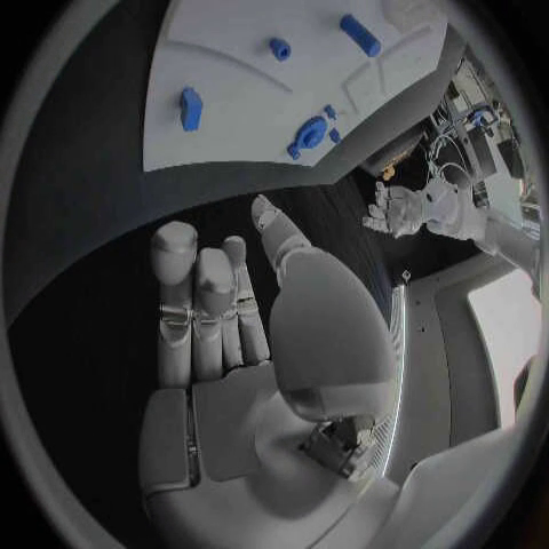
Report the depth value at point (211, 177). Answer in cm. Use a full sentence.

Seen from the camera, point (211, 177) lies at a depth of 21.9 cm.

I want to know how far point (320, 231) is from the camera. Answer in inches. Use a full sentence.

Seen from the camera, point (320, 231) lies at a depth of 41.4 in.

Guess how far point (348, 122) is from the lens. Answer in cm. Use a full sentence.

The camera sees point (348, 122) at a depth of 24.0 cm.

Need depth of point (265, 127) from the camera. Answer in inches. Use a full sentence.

Point (265, 127) has a depth from the camera of 6.8 in.

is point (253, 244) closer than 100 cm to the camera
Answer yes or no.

yes

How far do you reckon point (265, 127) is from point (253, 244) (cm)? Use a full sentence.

The vector from point (265, 127) to point (253, 244) has a length of 49.3 cm.

